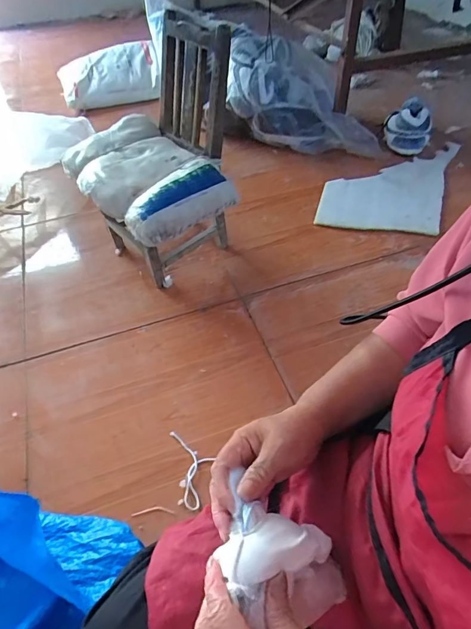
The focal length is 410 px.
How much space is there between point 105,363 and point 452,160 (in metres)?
1.383

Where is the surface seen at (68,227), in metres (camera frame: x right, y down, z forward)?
(-0.554, -0.288, 1.348)

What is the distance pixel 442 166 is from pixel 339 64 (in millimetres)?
524

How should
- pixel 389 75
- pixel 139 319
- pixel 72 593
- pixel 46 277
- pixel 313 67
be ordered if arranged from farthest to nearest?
1. pixel 389 75
2. pixel 313 67
3. pixel 46 277
4. pixel 139 319
5. pixel 72 593

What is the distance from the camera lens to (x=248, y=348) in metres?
1.038

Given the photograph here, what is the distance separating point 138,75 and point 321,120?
1007mm

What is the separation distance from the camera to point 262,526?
336 mm

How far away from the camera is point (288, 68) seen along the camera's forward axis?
152.7cm

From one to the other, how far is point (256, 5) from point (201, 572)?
278.7 centimetres

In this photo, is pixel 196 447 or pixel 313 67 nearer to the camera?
pixel 196 447

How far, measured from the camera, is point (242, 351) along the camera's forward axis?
1.034 meters

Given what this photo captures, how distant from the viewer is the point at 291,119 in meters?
1.523

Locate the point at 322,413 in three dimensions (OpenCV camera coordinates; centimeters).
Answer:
(8.8, 10.1, 41.3)

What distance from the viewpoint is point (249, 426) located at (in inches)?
15.68

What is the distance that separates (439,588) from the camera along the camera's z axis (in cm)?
24.2

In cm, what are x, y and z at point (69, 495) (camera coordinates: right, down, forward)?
(-33.7, 36.8, 82.4)

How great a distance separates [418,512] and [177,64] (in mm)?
1137

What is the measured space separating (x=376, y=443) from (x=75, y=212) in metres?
1.337

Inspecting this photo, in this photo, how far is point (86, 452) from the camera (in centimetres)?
88.7

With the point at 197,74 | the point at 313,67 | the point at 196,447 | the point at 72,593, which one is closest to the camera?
the point at 72,593

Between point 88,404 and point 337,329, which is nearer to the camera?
point 88,404

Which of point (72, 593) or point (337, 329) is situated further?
point (337, 329)

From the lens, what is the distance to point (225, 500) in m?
0.353
